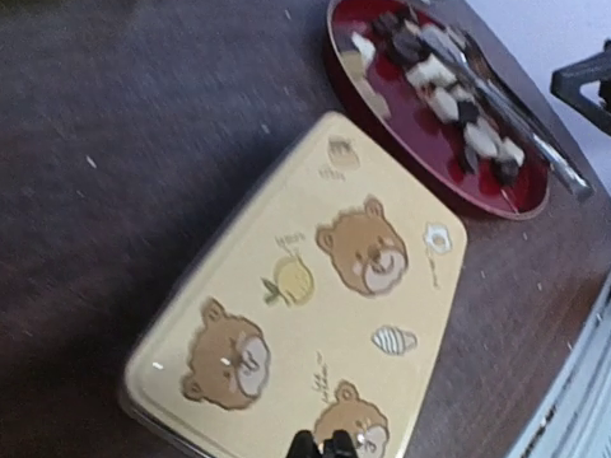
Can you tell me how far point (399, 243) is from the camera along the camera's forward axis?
8.76 inches

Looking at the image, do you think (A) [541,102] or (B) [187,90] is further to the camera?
(A) [541,102]

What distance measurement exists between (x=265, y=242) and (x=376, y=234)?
0.064 meters

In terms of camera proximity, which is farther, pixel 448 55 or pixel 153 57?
pixel 448 55

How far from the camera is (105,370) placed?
0.172m

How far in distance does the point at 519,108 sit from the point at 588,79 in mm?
252

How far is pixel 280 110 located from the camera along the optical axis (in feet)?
0.993

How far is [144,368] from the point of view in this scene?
0.441 feet

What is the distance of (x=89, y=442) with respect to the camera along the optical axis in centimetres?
15.3

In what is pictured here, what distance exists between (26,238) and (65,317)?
4.4 cm

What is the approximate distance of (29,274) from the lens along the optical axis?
17.3 cm

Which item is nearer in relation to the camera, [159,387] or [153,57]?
[159,387]

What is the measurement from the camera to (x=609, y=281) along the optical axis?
0.460 m

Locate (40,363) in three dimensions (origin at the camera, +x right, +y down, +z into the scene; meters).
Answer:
(-0.117, 0.059, 0.158)

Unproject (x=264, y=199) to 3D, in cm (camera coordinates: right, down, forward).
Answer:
(-1.9, -1.3, 19.2)

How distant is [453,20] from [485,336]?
1.691 feet

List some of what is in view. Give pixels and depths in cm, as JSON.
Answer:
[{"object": "tin", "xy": [306, 291], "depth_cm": 18.2}]

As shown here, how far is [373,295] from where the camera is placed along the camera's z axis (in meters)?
0.198
